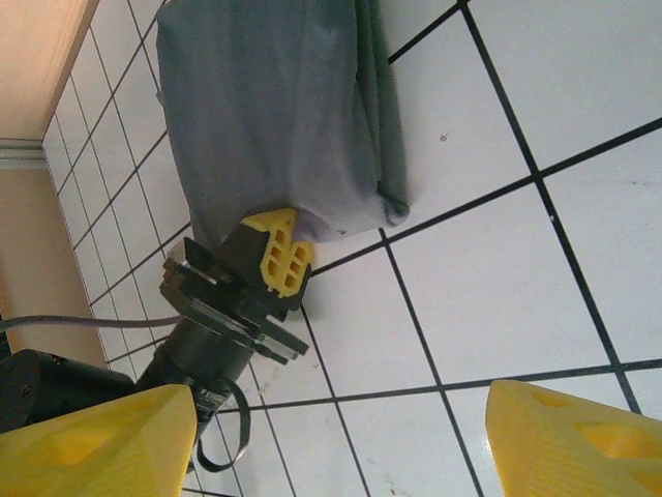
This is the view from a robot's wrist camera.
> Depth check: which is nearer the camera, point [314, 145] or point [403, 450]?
Point [314, 145] is the nearer one.
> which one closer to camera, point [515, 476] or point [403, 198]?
Point [515, 476] is closer.
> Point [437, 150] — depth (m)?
0.235 meters or so.
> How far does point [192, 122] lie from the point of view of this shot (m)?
I'd say 0.354 meters.
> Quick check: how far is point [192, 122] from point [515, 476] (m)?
Looks like 0.353 meters.
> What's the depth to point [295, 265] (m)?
Around 0.292 meters.
